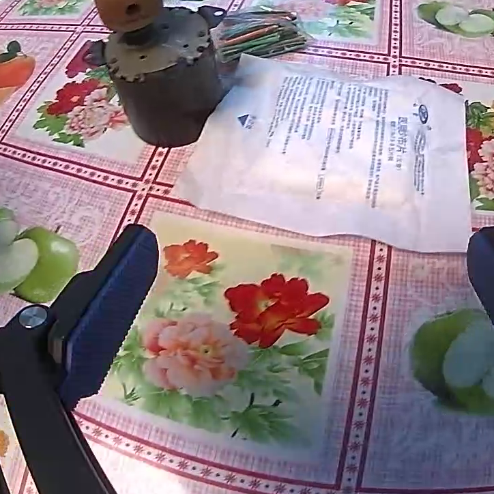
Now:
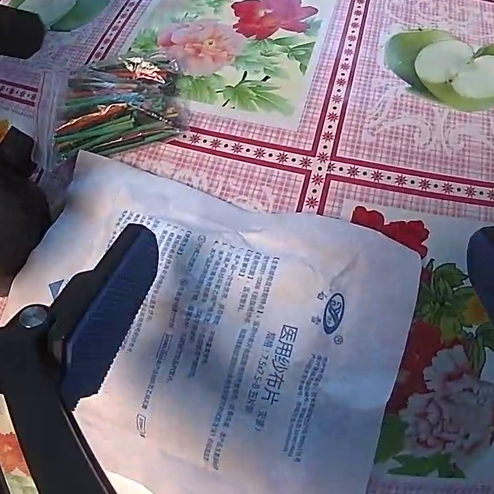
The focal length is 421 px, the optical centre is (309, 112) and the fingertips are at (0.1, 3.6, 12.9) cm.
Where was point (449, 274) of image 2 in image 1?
[479, 107]
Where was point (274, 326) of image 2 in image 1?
[393, 118]
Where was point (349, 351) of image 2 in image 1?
[436, 137]
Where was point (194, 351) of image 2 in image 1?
[350, 134]
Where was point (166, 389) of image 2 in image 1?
[336, 157]
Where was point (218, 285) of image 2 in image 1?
[357, 102]
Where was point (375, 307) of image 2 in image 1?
[444, 114]
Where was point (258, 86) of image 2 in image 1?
[347, 26]
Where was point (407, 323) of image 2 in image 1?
[464, 127]
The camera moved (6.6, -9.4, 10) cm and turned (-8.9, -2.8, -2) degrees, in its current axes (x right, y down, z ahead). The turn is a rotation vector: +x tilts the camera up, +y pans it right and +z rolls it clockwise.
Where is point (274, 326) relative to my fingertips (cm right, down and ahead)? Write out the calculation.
Same point in image 1: (393, 118)
Lens distortion: too large to triangulate
Estimated depth ~ 11.6 cm
Right of the camera ~ -1.1 cm
Down from the camera ~ 6.5 cm
From the fingertips = (right, down, depth) - fingertips = (-1.1, 6.5, 11.6) - (0.1, 3.6, 12.9) = (-1.2, 2.9, -1.3) cm
Between the fingers? no
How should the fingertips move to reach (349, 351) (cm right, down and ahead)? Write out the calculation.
Same point in image 1: (436, 137)
Lens distortion: too large to triangulate
Estimated depth ~ 11.3 cm
Right of the camera ~ 1.2 cm
Down from the camera ~ 7.3 cm
From the fingertips = (right, down, depth) - fingertips = (1.2, 7.3, 11.3) - (0.1, 3.6, 12.9) = (1.1, 3.7, -1.6) cm
Between the fingers? no
